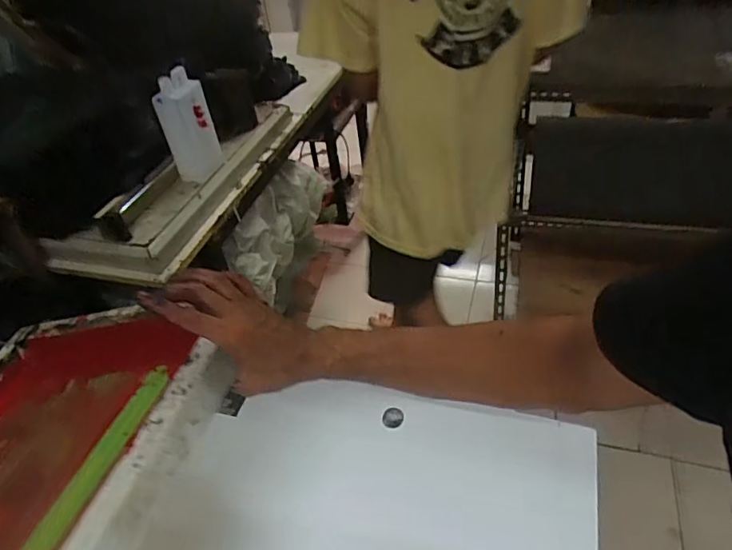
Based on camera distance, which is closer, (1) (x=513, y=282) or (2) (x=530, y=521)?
(2) (x=530, y=521)

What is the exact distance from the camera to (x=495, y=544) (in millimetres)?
543

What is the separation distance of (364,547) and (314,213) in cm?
107.3

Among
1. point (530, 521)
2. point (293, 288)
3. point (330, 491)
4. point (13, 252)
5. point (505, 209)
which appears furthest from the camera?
point (293, 288)

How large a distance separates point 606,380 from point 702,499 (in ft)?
3.649

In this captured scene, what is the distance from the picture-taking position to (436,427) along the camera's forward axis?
63.5 centimetres

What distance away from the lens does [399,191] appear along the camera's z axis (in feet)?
3.542

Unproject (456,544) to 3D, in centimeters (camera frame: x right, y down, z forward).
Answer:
(9.5, 28.2, 55.1)

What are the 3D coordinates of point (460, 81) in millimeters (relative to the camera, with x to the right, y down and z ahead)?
(161, -329, 894)

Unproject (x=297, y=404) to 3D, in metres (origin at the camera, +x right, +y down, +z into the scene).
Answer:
(-0.088, 0.166, 0.675)

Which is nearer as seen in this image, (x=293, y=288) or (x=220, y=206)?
(x=220, y=206)

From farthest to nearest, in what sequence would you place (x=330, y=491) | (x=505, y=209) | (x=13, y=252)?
(x=505, y=209) > (x=13, y=252) > (x=330, y=491)

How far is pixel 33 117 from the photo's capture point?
1.090m

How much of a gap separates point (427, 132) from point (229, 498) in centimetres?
69.5

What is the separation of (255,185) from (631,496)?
117.6 cm

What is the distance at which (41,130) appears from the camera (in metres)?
1.047

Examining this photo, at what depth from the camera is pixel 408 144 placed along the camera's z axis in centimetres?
99.4

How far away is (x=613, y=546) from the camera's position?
1214 mm

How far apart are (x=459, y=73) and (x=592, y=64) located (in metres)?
0.463

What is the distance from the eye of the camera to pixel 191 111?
101.5cm

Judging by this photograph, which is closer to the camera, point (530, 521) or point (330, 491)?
point (530, 521)

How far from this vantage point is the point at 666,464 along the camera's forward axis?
1.294m

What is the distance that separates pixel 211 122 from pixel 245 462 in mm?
719
